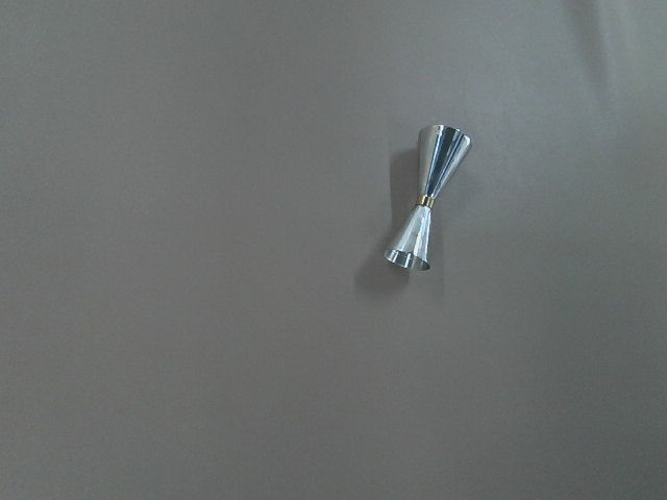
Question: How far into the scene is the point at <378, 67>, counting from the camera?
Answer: 18.0 inches

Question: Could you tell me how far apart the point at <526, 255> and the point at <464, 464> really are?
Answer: 7.5 inches

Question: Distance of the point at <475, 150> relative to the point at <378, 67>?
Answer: 4.8 inches

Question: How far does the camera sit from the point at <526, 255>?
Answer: 17.4 inches

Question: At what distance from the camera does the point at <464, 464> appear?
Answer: 15.2 inches

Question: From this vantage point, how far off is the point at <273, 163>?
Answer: 16.3 inches

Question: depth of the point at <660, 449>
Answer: 16.7 inches

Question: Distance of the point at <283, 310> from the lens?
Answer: 15.2 inches

